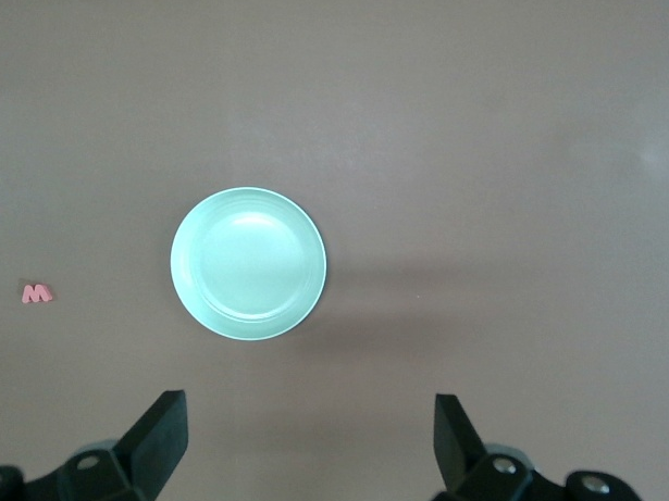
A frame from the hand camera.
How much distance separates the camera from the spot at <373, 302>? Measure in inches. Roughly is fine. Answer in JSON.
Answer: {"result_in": 22}
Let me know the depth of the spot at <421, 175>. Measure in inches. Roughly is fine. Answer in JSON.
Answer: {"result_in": 21}
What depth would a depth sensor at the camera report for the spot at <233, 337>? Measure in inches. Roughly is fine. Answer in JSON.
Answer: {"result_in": 22}
